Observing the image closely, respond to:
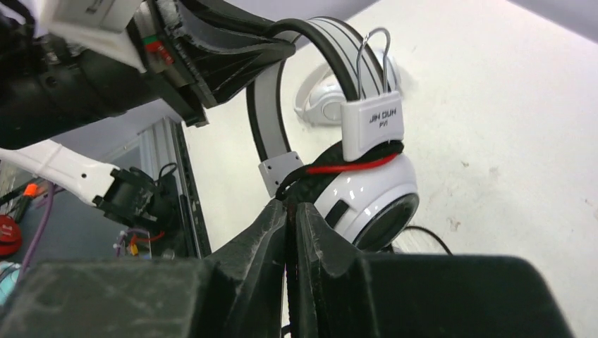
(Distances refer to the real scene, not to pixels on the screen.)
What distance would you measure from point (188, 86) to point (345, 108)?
10.3cm

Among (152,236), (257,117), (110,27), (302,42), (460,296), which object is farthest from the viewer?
(302,42)

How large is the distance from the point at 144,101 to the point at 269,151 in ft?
0.421

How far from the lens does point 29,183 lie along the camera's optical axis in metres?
0.832

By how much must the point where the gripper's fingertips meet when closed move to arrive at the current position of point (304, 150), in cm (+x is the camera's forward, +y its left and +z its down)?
(41.7, -1.7, -5.2)

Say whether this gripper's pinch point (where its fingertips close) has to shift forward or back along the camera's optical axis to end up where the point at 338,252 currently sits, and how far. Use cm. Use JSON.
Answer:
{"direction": "back", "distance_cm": 6.8}

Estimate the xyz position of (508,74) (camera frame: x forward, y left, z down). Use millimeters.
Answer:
(495, -347, -153)

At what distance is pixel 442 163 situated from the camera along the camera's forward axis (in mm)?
461

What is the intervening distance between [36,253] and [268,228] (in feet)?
2.743

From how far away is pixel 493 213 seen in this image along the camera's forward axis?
0.401 metres

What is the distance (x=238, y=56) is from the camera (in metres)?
0.211

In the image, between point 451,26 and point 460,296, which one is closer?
point 460,296

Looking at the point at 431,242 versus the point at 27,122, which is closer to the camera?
the point at 27,122

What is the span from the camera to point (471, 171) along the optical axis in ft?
1.440

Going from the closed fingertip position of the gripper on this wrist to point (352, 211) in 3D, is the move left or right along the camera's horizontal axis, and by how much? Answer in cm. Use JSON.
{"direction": "right", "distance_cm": 3.7}

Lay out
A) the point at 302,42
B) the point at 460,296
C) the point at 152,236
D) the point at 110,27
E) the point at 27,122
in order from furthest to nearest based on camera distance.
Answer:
the point at 302,42 > the point at 152,236 > the point at 27,122 > the point at 110,27 > the point at 460,296

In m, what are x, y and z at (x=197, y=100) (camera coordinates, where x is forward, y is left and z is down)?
(0.219, 0.071, -0.049)

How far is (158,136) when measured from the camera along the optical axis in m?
0.740

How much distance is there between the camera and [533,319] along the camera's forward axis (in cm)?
3.0

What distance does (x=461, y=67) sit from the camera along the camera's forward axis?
535mm

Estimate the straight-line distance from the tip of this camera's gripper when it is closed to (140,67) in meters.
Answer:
0.103

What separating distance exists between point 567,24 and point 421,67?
23.4cm

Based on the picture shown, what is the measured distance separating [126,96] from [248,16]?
0.330ft

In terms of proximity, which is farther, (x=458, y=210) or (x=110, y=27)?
(x=458, y=210)

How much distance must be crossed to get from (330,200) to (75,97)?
0.534 ft

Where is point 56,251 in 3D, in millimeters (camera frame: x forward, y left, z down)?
(662, 525, 183)

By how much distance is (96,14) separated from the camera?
0.395 ft
